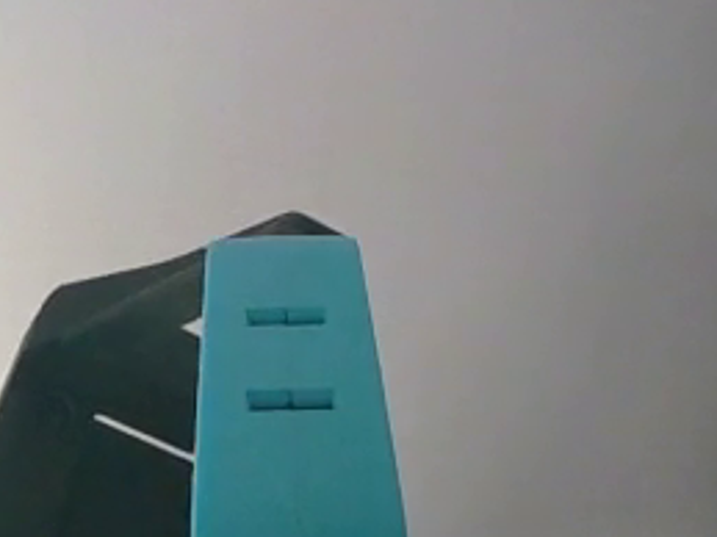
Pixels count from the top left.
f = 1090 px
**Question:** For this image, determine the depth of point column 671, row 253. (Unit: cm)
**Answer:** Point column 671, row 253 appears at a camera distance of 72.7 cm.

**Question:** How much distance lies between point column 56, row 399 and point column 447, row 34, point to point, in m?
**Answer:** The direct distance between point column 56, row 399 and point column 447, row 34 works out to 0.528 m.

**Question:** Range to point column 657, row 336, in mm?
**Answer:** The range from the camera to point column 657, row 336 is 730 mm.

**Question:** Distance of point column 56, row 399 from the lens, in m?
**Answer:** From the lens, point column 56, row 399 is about 0.225 m away.

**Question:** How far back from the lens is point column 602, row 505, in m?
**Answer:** The distance between the lens and point column 602, row 505 is 0.733 m.

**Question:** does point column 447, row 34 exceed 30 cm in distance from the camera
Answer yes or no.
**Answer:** Yes

